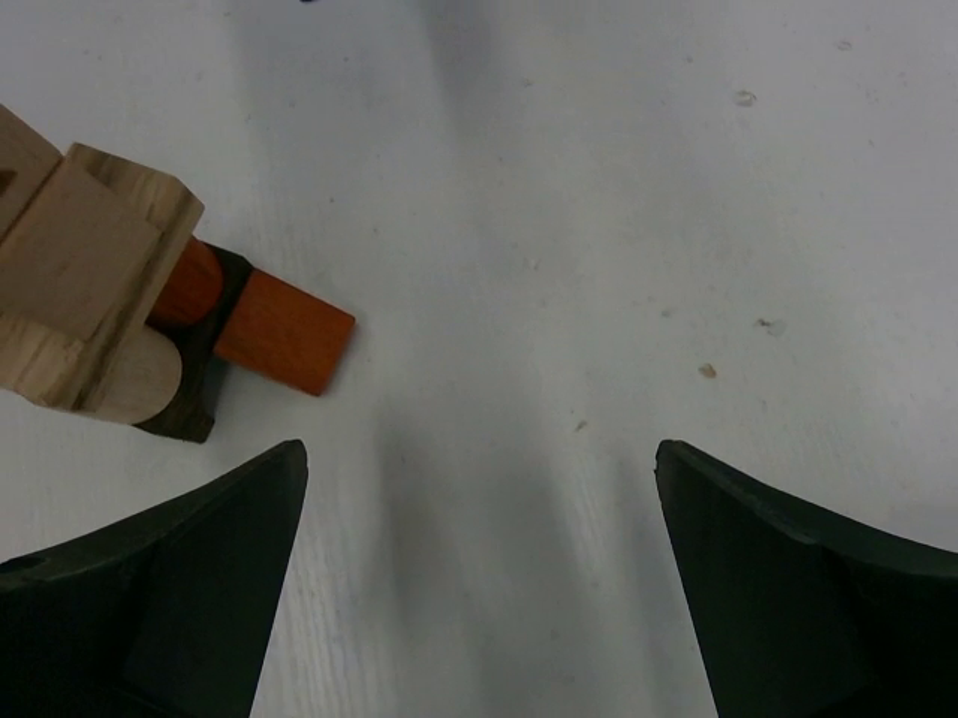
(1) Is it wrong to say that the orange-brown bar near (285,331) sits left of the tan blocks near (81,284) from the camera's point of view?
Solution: yes
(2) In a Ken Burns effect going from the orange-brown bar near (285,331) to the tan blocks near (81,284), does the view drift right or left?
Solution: left
